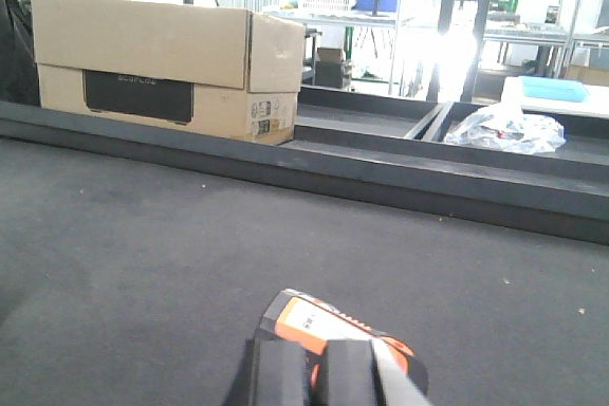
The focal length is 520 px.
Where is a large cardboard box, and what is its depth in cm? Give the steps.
Position in the image: (183, 68)
Opposite edges: (35, 44), (299, 82)
Size in pixels = sqrt((299 - 35)**2 + (82 - 44)**2) = 267 px
Physical size ~ 54.6 cm
Depth = focal length * physical size / size in pixels = 520 * 54.6 / 267 = 106.3 cm
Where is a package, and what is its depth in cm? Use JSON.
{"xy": [484, 127], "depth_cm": 142.8}
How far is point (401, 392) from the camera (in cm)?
9.5
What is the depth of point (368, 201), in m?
0.927
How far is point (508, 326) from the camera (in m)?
0.615
